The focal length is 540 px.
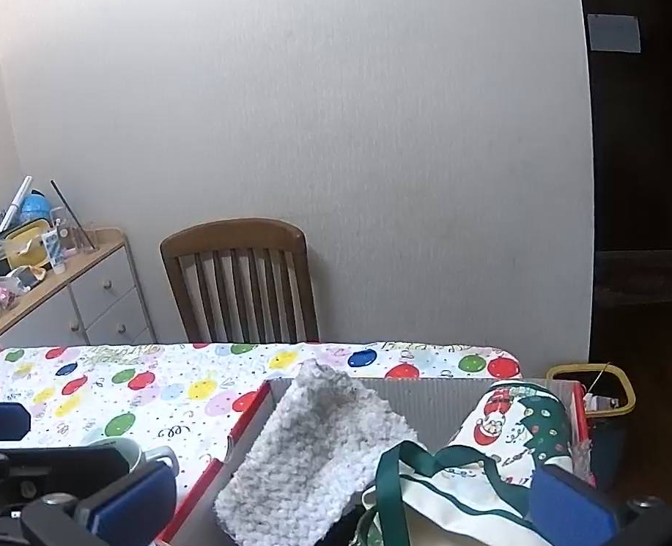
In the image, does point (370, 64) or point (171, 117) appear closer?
point (370, 64)

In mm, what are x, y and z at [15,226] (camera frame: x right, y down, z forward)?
(-864, -148, 1296)

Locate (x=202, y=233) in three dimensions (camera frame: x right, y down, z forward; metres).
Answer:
(-0.358, -0.111, 1.443)

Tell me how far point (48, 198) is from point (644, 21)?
284.7 cm

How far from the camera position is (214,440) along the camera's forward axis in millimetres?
586

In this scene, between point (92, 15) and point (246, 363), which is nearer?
point (246, 363)

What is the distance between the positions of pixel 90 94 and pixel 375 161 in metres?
0.830

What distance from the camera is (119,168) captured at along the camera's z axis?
57.28 inches

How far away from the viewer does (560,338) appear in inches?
55.21

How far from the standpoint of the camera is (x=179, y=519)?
33.5cm

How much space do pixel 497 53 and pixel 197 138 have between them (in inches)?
30.90

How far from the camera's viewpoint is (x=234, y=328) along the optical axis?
1533 millimetres

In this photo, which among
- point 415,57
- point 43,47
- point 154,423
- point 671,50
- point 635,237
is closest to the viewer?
point 154,423

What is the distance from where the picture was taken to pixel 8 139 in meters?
1.446

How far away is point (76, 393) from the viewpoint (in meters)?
0.734

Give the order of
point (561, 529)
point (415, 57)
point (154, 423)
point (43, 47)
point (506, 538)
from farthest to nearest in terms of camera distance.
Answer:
point (43, 47), point (415, 57), point (154, 423), point (506, 538), point (561, 529)

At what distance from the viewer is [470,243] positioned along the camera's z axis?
4.464ft

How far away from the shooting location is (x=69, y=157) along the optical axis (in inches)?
57.78

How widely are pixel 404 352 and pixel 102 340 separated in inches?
38.32

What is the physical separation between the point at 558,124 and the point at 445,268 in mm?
472

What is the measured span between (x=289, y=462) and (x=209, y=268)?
120.2 cm

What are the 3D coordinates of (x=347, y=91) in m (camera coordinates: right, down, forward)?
(0.026, -0.444, 1.280)

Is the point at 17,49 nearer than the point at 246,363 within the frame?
No
